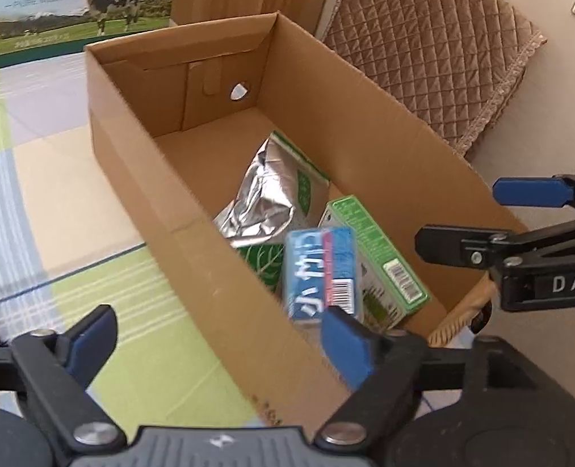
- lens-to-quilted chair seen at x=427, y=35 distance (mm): 709
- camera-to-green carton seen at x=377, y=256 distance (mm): 336
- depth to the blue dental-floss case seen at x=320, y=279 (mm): 287
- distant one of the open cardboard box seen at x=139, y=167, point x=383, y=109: point x=383, y=109
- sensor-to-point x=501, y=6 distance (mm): 585
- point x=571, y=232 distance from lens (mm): 148
